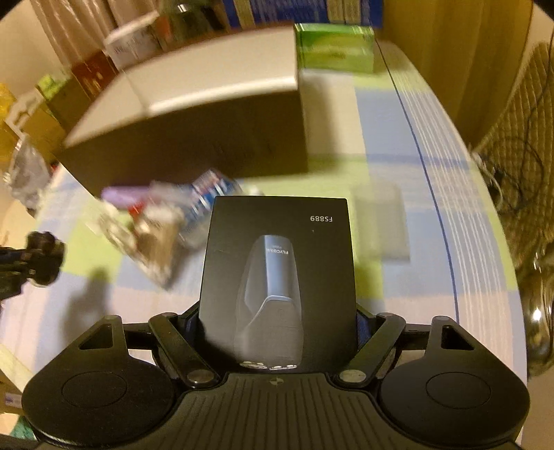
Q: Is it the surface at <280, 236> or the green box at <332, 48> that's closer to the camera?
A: surface at <280, 236>
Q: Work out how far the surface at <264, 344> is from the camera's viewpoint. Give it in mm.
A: 103
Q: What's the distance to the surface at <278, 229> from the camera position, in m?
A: 0.128
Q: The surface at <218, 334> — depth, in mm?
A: 108
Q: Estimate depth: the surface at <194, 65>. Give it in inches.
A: 14.8
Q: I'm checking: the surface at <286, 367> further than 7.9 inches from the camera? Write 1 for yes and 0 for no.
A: 0
